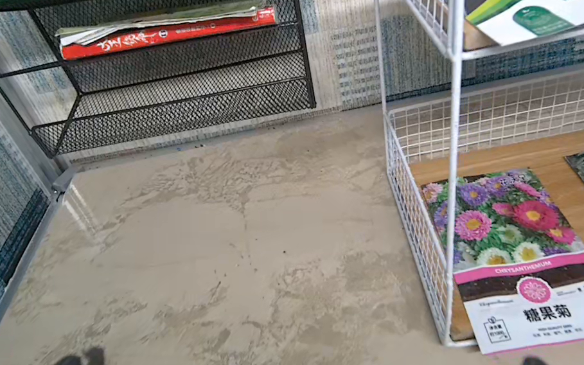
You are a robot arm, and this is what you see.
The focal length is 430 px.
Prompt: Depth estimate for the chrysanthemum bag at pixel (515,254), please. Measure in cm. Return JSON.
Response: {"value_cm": 38.3}

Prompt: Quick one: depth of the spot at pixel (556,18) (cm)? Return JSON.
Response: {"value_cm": 18.0}

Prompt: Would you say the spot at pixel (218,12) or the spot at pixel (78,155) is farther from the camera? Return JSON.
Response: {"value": "spot at pixel (78,155)"}

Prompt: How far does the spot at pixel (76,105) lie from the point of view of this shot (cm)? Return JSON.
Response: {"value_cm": 61.4}

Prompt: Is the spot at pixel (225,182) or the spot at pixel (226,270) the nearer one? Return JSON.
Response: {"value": "spot at pixel (226,270)"}

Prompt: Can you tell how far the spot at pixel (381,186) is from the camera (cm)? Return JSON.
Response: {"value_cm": 49.5}

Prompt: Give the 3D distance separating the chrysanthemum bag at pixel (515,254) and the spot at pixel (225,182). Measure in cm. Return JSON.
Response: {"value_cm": 33.9}

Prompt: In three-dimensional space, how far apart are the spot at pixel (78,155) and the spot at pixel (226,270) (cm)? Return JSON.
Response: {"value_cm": 35.3}

